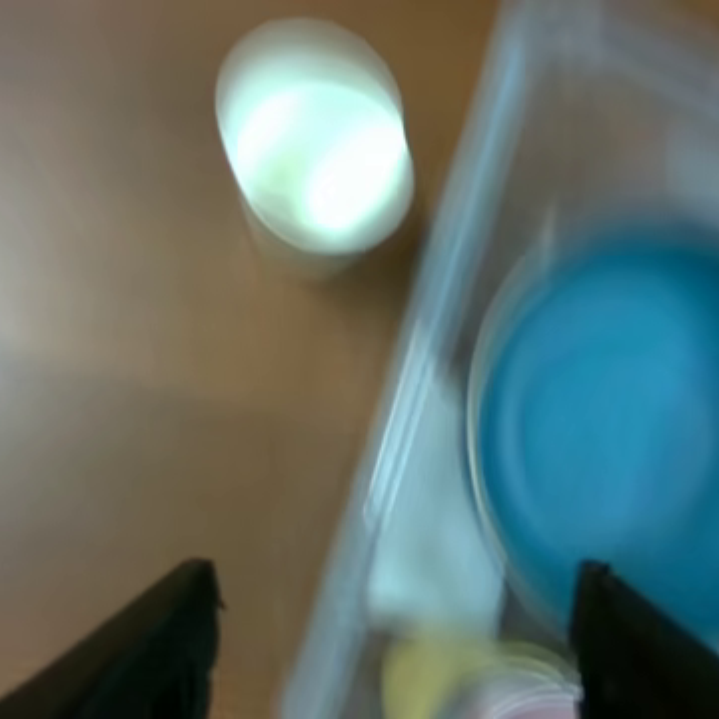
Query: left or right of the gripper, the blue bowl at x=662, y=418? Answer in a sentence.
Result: The blue bowl at x=662, y=418 is positioned to the gripper's right.
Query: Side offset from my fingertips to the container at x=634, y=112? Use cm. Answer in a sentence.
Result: The side offset from the fingertips to the container at x=634, y=112 works out to 14.6 cm to the right.
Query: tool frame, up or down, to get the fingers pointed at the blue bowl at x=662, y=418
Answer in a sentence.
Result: For pointing at the blue bowl at x=662, y=418, the required vertical shift in the end effector's frame is down.
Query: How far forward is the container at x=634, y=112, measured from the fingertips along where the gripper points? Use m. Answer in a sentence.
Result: In the gripper's forward direction, the gap from the tips to the container at x=634, y=112 measures 0.361 m.
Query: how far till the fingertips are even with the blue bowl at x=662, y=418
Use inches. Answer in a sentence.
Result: The forward distance from the fingertips along the tool axis to the blue bowl at x=662, y=418 is 9.3 in.
